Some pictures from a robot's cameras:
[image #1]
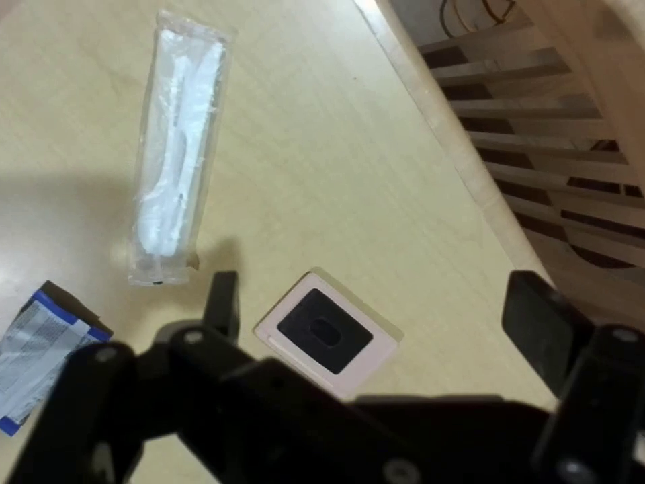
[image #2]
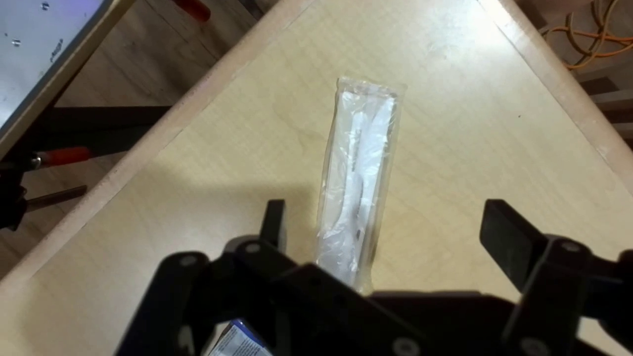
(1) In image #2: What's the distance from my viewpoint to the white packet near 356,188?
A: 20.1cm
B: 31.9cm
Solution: B
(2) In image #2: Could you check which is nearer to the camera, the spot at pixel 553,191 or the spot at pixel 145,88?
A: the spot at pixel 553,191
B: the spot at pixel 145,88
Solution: A
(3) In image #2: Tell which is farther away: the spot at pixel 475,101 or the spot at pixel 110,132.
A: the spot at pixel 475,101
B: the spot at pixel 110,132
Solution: B
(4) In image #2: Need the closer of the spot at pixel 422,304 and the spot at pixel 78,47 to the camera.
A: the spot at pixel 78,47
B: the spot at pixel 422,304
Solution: B
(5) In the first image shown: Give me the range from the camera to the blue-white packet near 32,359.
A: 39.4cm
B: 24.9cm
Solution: A
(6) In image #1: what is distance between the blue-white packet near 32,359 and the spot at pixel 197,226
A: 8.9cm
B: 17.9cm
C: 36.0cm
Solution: B
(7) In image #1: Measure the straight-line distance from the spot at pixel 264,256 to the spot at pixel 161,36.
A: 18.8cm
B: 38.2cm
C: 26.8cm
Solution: A
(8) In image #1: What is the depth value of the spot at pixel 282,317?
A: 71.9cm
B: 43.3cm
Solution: B
